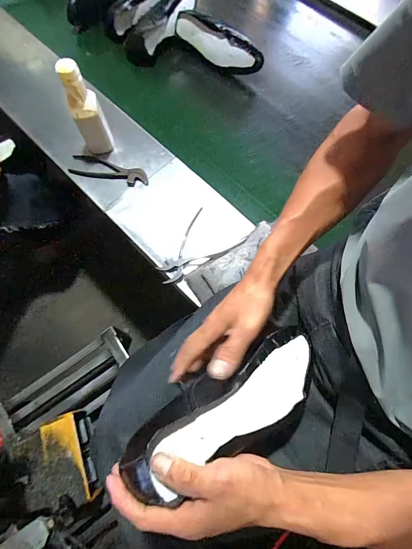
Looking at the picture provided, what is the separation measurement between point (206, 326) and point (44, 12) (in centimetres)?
141.4

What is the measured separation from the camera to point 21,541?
0.465 m

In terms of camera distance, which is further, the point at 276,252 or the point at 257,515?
the point at 276,252

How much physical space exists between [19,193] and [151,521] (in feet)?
3.217

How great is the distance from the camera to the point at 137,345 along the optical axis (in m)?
1.289

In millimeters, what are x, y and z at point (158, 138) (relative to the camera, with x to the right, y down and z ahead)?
(-125, -362, 798)

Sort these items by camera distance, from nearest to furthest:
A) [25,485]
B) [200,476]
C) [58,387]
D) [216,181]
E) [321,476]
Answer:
[200,476] → [321,476] → [216,181] → [25,485] → [58,387]

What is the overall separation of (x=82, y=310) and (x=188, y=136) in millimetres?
973

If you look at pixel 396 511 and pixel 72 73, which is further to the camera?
pixel 72 73

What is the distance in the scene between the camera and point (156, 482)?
27.6 cm

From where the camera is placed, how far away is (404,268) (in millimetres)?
272

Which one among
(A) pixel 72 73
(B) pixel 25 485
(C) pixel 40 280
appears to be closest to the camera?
(A) pixel 72 73

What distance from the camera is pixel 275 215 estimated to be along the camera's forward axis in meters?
0.714

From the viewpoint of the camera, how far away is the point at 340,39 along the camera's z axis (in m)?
0.932

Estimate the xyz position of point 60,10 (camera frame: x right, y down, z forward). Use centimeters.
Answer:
(-54.2, -98.4, 111.8)

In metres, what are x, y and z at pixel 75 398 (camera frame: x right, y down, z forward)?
(-0.450, 0.427, 1.037)

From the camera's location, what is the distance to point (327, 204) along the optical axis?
0.368 m

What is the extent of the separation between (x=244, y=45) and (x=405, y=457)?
3.127 feet

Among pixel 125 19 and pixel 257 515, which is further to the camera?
pixel 125 19

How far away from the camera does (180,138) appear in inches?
31.41

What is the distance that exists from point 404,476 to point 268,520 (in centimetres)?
15.1

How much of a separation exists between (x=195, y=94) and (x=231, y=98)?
0.335ft

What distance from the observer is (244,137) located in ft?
2.670
